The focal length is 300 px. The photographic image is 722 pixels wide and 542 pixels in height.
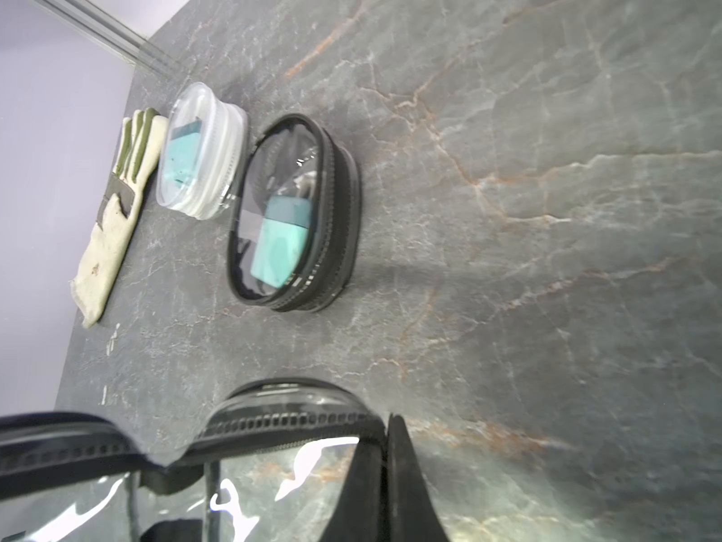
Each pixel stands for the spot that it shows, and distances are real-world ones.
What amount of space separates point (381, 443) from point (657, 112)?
0.476 feet

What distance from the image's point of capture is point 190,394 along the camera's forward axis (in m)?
0.25

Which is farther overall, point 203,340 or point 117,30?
point 117,30

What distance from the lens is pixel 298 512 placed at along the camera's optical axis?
6.69 inches

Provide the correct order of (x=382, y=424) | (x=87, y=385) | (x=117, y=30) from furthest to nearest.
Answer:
1. (x=117, y=30)
2. (x=87, y=385)
3. (x=382, y=424)

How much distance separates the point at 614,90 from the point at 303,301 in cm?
16.5

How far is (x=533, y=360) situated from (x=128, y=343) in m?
0.39

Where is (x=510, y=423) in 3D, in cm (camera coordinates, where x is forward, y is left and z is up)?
(11.7, -5.9, -5.6)

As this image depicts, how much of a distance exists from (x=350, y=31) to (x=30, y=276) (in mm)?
532

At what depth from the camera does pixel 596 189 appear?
111mm

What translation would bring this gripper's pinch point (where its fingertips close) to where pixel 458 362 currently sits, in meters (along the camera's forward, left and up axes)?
(0.037, -0.037, 0.011)

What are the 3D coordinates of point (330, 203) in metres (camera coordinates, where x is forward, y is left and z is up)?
(0.158, 0.015, 0.033)

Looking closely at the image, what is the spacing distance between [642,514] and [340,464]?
0.12 meters

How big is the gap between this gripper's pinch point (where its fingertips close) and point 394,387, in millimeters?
54

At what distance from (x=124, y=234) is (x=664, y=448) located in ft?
1.58

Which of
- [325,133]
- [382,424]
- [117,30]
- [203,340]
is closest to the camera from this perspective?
[382,424]

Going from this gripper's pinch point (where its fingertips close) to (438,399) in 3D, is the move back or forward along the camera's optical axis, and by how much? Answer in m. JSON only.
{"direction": "forward", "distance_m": 0.039}

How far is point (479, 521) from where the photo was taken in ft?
0.39

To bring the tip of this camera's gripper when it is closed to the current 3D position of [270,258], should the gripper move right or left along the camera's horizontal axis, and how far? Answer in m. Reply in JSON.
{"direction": "left", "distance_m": 0.055}

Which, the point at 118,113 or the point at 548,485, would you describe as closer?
the point at 548,485

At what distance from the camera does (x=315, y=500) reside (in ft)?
0.54

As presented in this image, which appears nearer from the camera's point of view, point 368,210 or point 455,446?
point 455,446

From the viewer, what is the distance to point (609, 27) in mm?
117

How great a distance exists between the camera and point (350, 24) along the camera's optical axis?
0.701 ft

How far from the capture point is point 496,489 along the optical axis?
0.12m

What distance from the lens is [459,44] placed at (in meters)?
0.16

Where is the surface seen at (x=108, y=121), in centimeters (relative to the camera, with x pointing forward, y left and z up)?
(51.4, 40.7, 22.6)
